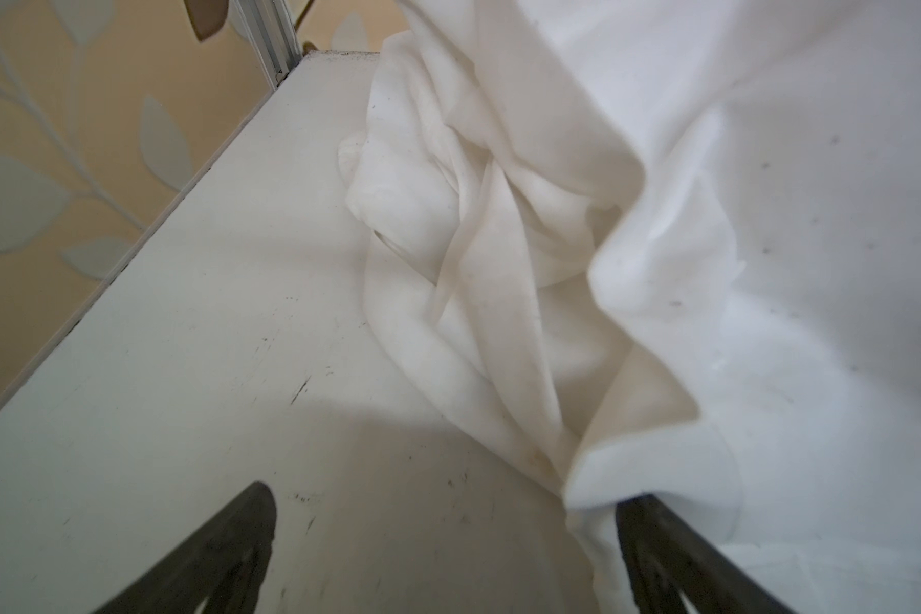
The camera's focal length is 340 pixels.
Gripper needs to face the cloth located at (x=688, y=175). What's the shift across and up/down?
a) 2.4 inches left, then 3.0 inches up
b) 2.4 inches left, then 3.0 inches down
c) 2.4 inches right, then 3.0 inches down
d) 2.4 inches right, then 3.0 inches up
d
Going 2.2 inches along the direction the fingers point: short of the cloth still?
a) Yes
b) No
b
